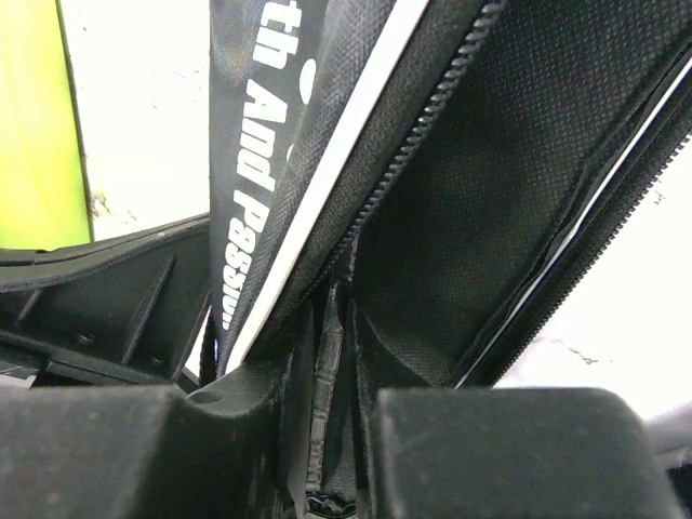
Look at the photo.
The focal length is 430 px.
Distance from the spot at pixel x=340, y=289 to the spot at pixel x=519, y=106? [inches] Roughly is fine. Around 3 inches, point to point.
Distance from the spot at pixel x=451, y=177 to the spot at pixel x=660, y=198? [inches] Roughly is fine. Around 2 inches, point to point.
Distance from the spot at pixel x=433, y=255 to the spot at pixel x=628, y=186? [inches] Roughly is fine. Around 2 inches, point to point.
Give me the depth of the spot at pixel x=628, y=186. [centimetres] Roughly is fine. 10 centimetres or so.
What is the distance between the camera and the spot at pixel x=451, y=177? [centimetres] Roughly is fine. It's about 12 centimetres away.
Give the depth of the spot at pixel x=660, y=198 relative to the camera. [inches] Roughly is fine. About 4 inches.
